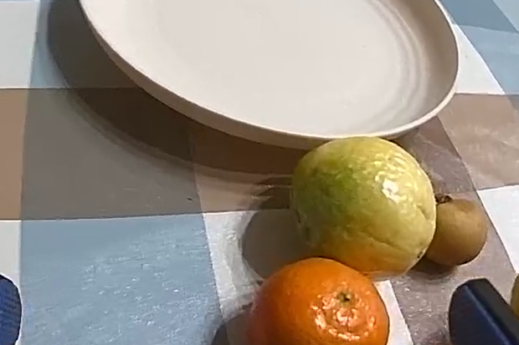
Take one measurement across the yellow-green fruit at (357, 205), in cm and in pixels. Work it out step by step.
Real span: about 4.7 cm
Endpoints: (291, 205), (434, 205)
Span in the image = 434 - 291 = 143 px
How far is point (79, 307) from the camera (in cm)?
15.4
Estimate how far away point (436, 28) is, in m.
0.272
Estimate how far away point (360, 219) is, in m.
0.151
